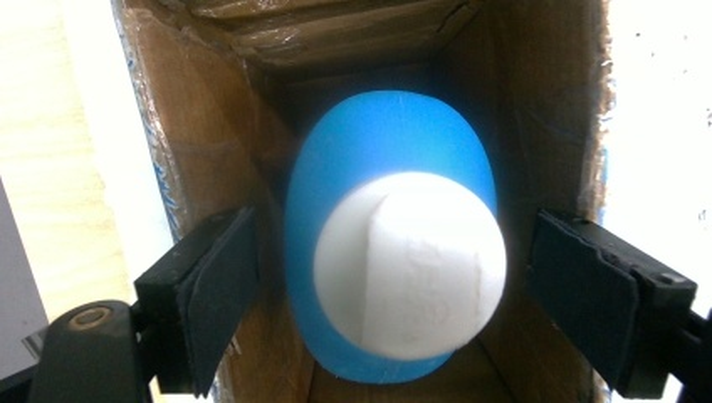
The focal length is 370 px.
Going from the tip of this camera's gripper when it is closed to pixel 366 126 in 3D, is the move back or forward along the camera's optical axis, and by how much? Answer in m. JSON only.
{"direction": "back", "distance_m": 0.033}

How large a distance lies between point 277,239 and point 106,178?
7.09 inches

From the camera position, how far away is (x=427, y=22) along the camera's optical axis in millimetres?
148

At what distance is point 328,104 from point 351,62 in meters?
0.050

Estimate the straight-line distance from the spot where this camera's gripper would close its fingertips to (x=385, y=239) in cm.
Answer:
6.0

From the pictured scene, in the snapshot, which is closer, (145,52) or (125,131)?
(145,52)

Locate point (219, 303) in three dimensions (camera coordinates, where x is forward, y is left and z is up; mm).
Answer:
(73, 27, -20)

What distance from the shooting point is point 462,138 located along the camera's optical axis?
85 millimetres

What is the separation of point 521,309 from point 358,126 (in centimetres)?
8.2

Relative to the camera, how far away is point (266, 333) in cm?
11.5

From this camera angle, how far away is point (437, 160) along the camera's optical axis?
78mm

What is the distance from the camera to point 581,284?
72 mm

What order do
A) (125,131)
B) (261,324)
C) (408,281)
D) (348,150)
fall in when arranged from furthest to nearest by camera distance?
1. (125,131)
2. (261,324)
3. (348,150)
4. (408,281)

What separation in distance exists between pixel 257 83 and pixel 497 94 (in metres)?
0.101

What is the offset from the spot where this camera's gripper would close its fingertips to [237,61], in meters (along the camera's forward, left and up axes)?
(0.026, 0.055, 0.061)

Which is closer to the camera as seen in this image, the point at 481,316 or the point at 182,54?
the point at 481,316

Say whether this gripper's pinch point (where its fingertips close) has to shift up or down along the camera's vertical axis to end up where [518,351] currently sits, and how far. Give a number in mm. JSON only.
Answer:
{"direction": "down", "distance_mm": 47}

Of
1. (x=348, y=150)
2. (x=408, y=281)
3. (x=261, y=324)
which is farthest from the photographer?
(x=261, y=324)

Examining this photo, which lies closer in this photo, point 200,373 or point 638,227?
point 200,373

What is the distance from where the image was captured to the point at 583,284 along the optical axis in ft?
0.235

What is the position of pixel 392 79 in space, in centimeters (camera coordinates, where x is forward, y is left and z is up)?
(23.0, -2.2, 7.7)

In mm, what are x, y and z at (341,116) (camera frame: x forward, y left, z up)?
(77, 3, 18)

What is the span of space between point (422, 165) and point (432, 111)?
18 mm

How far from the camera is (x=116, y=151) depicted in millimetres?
253

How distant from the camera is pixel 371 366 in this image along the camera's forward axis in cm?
9.4

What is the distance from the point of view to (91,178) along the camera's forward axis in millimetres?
263

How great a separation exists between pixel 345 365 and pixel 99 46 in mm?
268
